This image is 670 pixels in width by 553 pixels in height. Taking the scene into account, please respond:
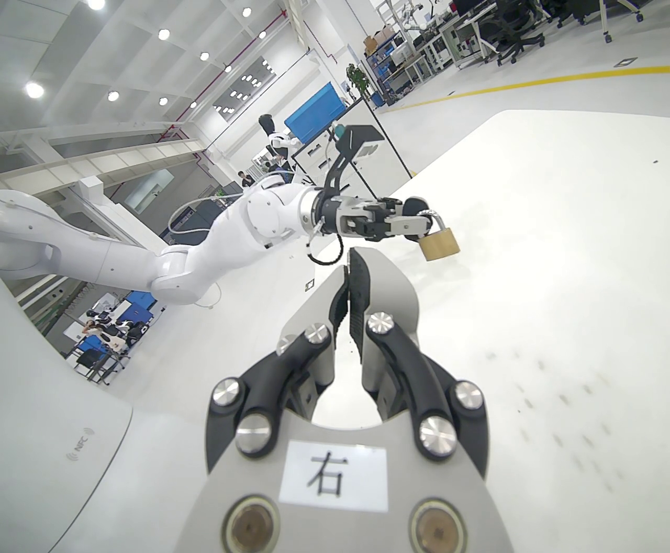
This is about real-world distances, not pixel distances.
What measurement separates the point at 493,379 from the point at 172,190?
275.13 inches

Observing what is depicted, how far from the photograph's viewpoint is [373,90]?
562.0 centimetres

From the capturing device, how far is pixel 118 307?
4.38m

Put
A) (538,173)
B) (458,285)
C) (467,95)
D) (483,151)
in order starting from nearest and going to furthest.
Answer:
(458,285), (538,173), (483,151), (467,95)

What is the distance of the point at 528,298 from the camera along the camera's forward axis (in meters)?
0.25

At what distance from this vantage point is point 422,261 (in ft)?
1.30

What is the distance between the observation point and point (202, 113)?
5.87m

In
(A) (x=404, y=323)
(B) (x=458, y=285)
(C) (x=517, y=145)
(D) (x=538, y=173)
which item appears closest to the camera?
(A) (x=404, y=323)

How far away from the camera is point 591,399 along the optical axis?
16.4cm

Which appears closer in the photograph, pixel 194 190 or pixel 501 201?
pixel 501 201

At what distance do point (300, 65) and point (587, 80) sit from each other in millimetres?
5987

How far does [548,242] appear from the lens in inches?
10.76

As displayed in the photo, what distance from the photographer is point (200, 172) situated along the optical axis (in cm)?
581.5

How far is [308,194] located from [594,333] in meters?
0.35

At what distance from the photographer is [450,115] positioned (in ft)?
9.80

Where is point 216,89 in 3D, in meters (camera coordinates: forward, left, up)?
(5.725, 2.973, 4.177)

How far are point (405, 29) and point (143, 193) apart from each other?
655.0 centimetres

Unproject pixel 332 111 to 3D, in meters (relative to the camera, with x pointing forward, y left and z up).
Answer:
(1.958, 0.061, 1.211)

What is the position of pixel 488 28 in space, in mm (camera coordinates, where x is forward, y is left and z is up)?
(2967, -1868, 2998)

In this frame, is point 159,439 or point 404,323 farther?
point 159,439

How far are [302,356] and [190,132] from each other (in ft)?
25.10

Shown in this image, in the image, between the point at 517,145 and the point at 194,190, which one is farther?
the point at 194,190

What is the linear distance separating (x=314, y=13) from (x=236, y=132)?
315.0cm
